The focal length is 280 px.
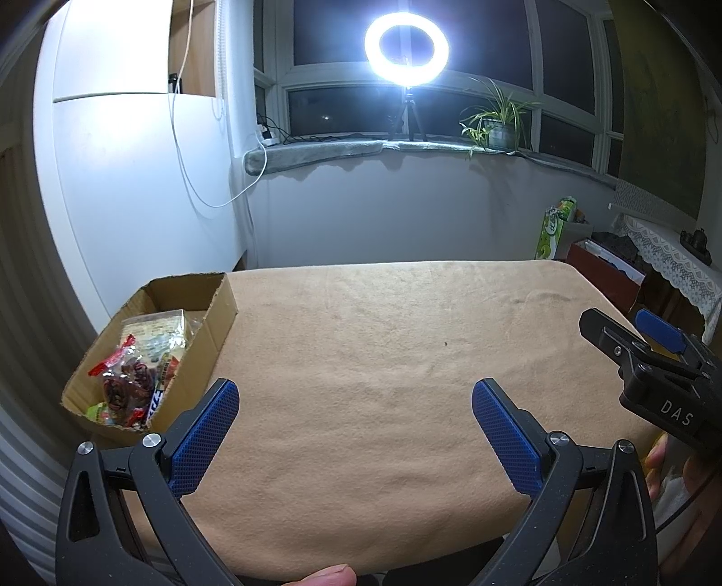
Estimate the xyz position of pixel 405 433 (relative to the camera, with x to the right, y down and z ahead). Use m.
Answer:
(0.045, 0.121, 0.229)

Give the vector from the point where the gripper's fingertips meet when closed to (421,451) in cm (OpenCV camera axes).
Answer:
(5.7, 9.7, 8.2)

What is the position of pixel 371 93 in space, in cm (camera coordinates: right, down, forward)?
(8.5, -114.3, 122.3)

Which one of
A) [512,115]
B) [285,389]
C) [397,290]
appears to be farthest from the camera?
[512,115]

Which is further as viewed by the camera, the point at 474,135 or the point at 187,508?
the point at 474,135

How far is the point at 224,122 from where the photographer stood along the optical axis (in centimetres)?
63.7

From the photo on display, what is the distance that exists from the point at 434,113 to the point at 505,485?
1.663 meters

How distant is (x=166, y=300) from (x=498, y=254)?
1.042 metres

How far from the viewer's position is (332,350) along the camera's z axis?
32.3 cm

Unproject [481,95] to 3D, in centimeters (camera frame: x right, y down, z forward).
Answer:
(73.6, -120.6, 117.3)

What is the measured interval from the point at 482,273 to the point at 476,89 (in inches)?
57.16

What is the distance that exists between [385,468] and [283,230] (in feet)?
2.645

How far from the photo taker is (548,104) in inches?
44.86

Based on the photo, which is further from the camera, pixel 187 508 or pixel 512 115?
pixel 512 115

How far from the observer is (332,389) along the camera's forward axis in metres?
0.276

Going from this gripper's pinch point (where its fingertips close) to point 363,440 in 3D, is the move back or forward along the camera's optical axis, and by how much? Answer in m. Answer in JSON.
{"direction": "forward", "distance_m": 0.095}

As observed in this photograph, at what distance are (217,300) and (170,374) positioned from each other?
4.56 inches

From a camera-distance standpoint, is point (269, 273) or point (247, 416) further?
point (269, 273)

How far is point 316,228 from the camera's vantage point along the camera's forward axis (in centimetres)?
87.0

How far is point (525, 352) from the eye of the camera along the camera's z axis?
30.0 cm

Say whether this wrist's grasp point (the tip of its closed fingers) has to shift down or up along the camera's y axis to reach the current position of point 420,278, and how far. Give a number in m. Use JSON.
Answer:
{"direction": "up", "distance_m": 0.072}

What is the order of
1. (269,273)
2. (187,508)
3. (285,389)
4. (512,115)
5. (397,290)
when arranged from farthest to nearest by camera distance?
(512,115) > (269,273) > (397,290) > (285,389) > (187,508)

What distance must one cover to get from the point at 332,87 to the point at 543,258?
1.359 metres

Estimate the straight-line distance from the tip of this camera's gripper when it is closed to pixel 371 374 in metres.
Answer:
0.168

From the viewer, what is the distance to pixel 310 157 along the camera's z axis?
0.743 m

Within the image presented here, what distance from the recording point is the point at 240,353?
320mm

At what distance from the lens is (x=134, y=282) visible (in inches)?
13.67
